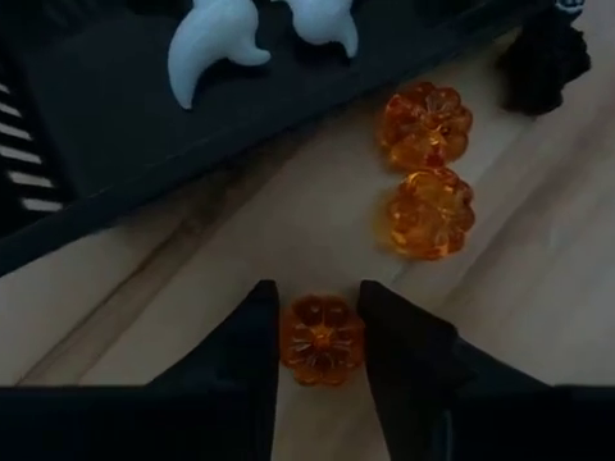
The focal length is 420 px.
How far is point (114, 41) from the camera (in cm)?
10.5
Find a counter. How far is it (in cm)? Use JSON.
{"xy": [545, 256], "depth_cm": 10.9}
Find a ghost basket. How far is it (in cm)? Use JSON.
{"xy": [71, 154], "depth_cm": 10.1}
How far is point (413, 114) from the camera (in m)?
0.099
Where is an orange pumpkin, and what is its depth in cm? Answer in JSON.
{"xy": [323, 341], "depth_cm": 9.7}
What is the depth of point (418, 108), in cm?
10.0
